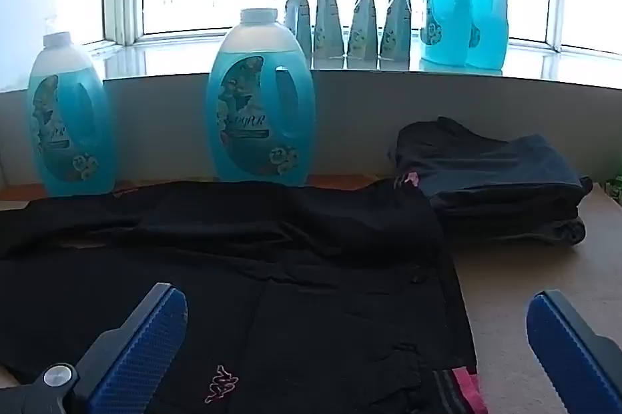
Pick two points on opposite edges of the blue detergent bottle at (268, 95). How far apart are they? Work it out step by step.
Actual size: about 16.5 cm
Edge pixels: (205, 94), (314, 97)
Apparent size = sqrt((314 - 205)^2 + (97 - 94)^2) = 109 px
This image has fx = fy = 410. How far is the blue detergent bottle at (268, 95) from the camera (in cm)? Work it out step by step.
Depth = focal length * actual size / apparent size = 410 * 16.5 / 109 = 62.1 cm
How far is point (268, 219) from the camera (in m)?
0.508
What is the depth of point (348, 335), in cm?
34.0
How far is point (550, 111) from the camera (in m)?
0.710
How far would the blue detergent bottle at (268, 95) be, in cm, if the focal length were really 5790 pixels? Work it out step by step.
Depth = focal length * actual size / apparent size = 5790 * 16.5 / 109 = 876.5 cm
